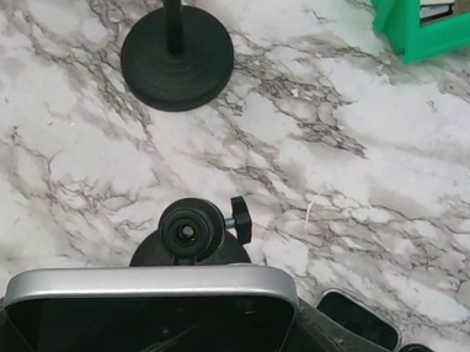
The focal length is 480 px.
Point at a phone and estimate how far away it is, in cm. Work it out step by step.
Pixel: (143, 346)
Opposite edges: (35, 351), (279, 347)
Size in the image = √((279 − 35)² + (351 − 347)²) = 244 px
Real size ≈ 6.6 cm
Depth = focal length × real size / size in the image = 480 × 6.6 / 244 = 13.0 cm
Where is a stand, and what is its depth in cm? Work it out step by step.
Pixel: (176, 53)
Opposite edges: (143, 18), (231, 45)
Size in the image = √((231 − 143)² + (45 − 18)²) = 92 px
Real size ≈ 9.2 cm
Depth = focal length × real size / size in the image = 480 × 9.2 / 92 = 48.0 cm
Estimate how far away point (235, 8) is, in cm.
49.1
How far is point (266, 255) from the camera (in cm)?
43.1
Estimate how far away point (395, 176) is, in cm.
43.8
